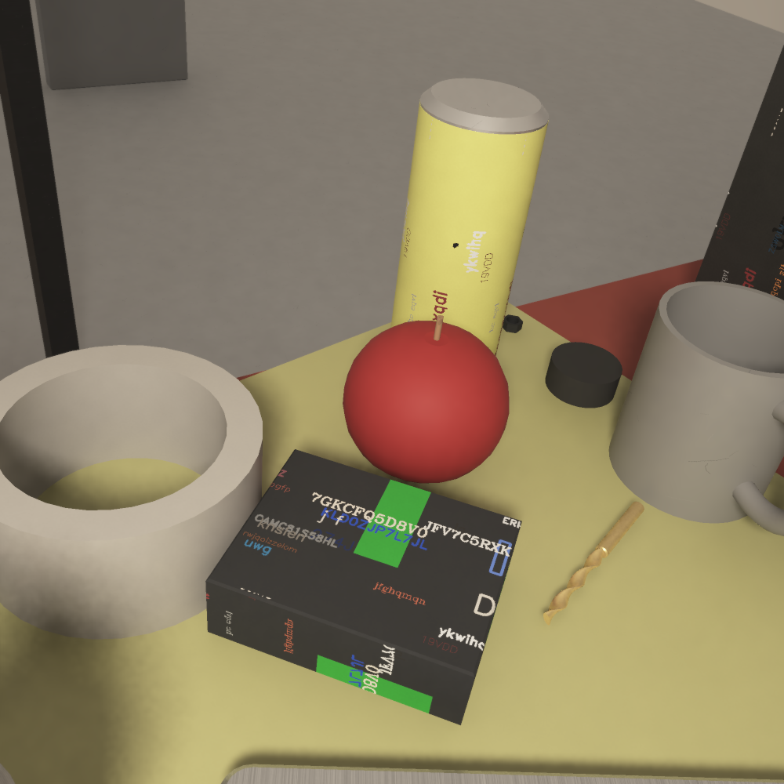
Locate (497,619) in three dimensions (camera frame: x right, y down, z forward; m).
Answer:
(0.038, 0.082, 0.306)

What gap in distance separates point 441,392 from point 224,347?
163.2 centimetres

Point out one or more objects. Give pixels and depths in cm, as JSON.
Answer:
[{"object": "nut", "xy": [512, 324], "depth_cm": 45.4}]

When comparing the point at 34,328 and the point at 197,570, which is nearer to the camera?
the point at 197,570

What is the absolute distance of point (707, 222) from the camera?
8.879 ft

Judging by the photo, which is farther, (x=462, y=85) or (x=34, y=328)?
(x=34, y=328)

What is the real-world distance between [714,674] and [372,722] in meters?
0.122

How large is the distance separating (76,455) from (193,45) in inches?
141.47

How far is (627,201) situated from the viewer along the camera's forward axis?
108.85 inches

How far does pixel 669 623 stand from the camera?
1.027 feet

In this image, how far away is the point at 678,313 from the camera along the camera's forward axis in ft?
1.197

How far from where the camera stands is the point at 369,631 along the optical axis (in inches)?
10.34

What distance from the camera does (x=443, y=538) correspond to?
0.296 meters

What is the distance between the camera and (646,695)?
0.288 meters

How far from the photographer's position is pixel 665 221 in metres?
2.677

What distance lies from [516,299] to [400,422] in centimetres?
192.7

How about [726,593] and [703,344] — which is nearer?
[726,593]

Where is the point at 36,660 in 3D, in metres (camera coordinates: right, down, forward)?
(-0.114, 0.086, 0.274)
